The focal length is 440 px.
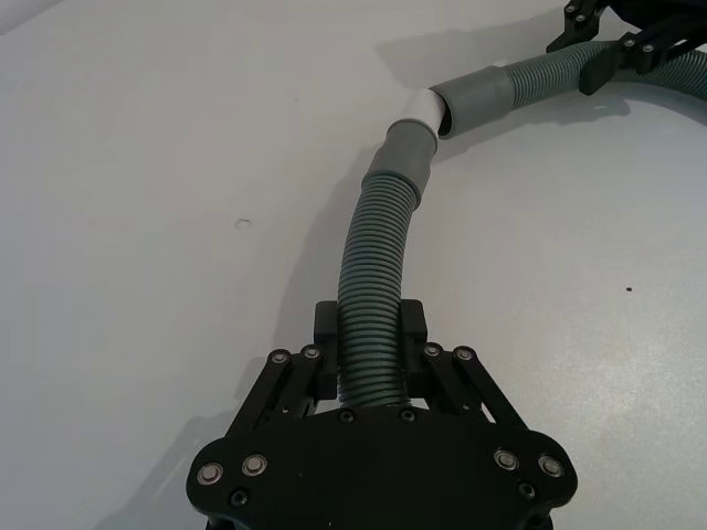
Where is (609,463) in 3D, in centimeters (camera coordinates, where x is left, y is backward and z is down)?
(-9.8, -16.5, 7.5)

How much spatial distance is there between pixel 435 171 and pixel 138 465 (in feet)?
0.655

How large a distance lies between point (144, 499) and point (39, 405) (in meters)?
0.066

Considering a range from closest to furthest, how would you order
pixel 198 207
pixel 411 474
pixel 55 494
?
pixel 411 474 < pixel 55 494 < pixel 198 207

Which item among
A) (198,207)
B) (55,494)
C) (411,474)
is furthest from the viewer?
(198,207)

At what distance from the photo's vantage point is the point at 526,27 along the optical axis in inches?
11.78

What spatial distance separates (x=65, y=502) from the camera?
0.170m

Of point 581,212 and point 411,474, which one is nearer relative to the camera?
point 411,474

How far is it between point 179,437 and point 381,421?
119 mm

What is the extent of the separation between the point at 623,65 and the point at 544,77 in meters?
0.051

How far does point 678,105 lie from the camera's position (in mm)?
257

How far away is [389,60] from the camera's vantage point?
28.8cm

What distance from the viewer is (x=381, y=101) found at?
268 mm

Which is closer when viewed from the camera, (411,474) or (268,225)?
(411,474)

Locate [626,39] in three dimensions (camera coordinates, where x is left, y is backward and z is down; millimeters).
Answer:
(-144, -226, -120)

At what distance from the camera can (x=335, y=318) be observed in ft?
0.495

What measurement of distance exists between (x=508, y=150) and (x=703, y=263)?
0.111 m

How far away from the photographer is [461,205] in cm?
22.8

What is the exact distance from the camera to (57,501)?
0.170 metres

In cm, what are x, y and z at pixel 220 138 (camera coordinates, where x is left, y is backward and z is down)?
(7.8, -25.7, -7.6)

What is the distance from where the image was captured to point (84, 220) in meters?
0.235

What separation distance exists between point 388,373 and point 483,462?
0.056 metres
